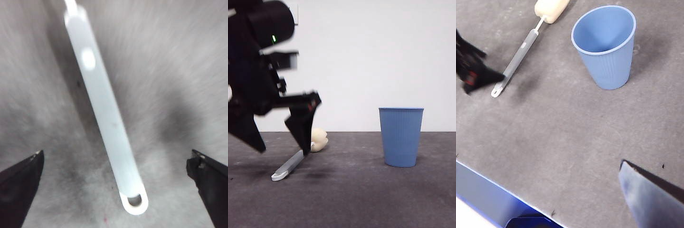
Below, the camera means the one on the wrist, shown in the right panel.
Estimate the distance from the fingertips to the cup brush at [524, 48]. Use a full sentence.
Measured from the fingertips, the cup brush at [524, 48] is 402 millimeters away.
